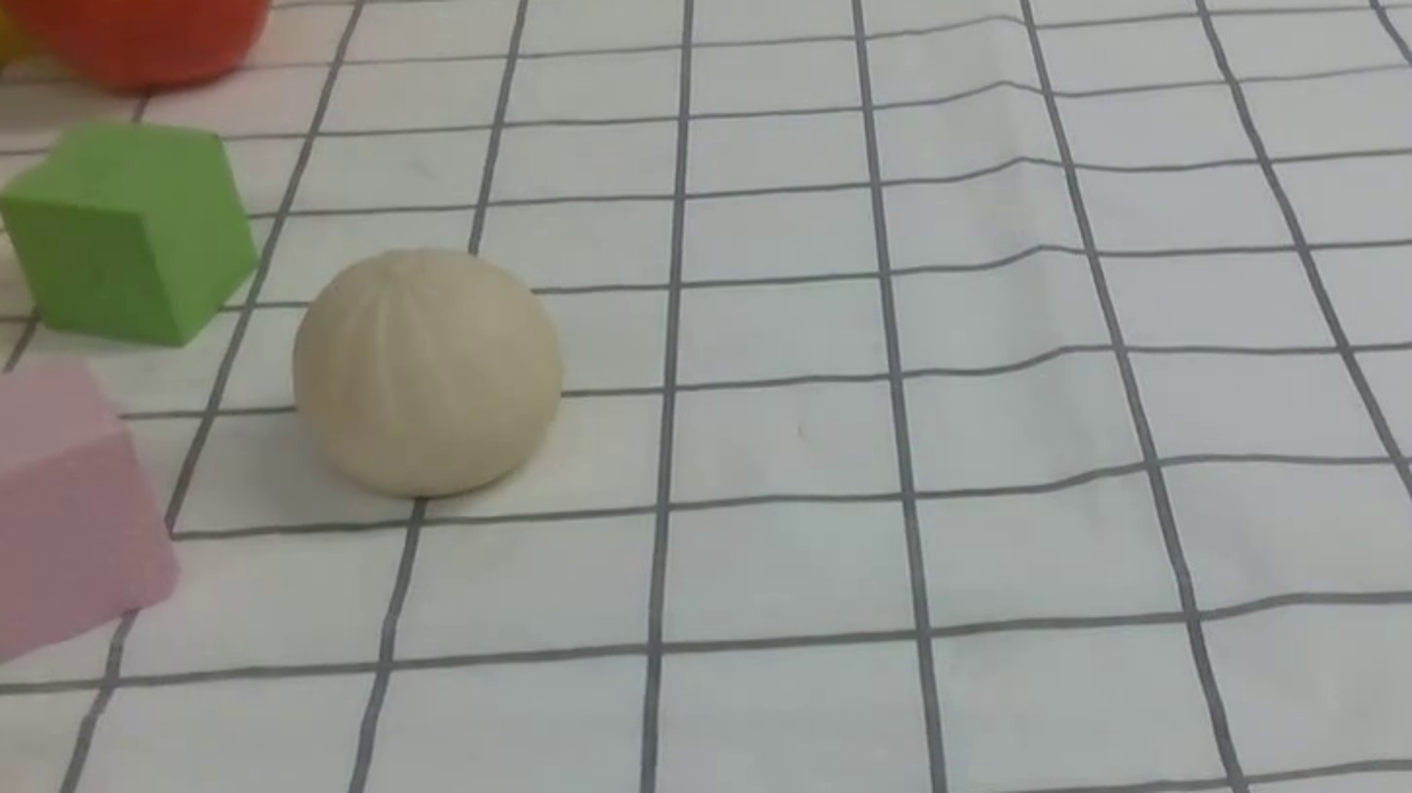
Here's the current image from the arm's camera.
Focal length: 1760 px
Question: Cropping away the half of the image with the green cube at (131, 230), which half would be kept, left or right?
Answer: right

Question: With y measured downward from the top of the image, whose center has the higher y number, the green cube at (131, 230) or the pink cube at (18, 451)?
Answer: the pink cube

